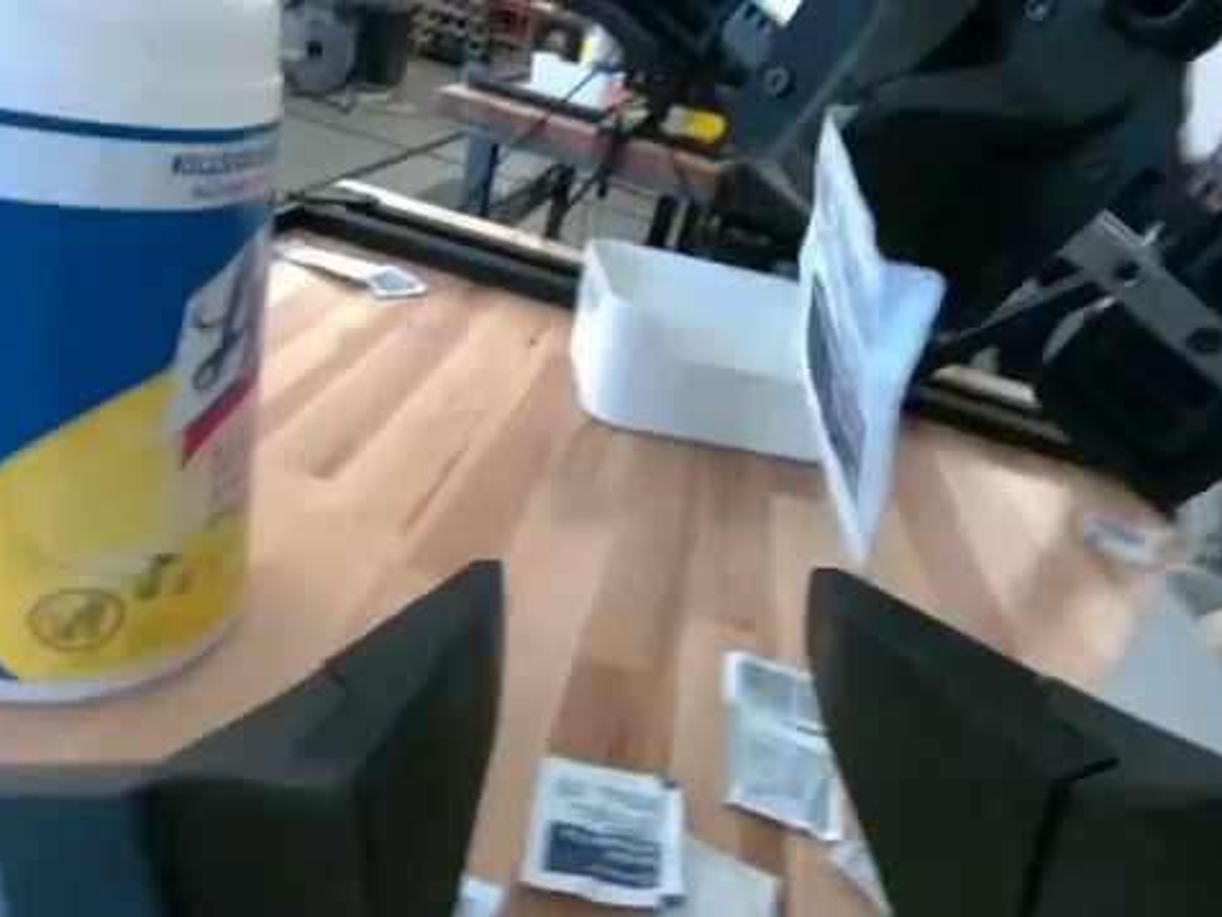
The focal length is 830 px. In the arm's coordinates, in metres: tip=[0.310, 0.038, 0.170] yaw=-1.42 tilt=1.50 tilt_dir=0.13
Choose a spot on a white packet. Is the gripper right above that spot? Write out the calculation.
White packet: at (605, 823)
Going straight down, the gripper lands: below the image
Gap right in the image ≈ 0.030 m
Gap up in the image ≈ 0.112 m
Image right, in the arm's axes = (cos(yaw), sin(yaw)) = (cos(-1.42), sin(-1.42)) = (0.150, -0.989)
Image up, in the arm's axes = (-sin(yaw), cos(yaw)) = (0.989, 0.150)
Move = gap right × image right + gap up × image up = 0.030 × (0.150, -0.989) + 0.112 × (0.989, 0.150) = (0.115, -0.013) m
Goal = tip + move = (0.310, 0.038) + (0.115, -0.013) = (0.425, 0.025) m
Distance to move = √(0.115² + (-0.013)²) = 0.116 m
Lined up (within 0.02 m)? 0.116 ≥ 0.02, so no
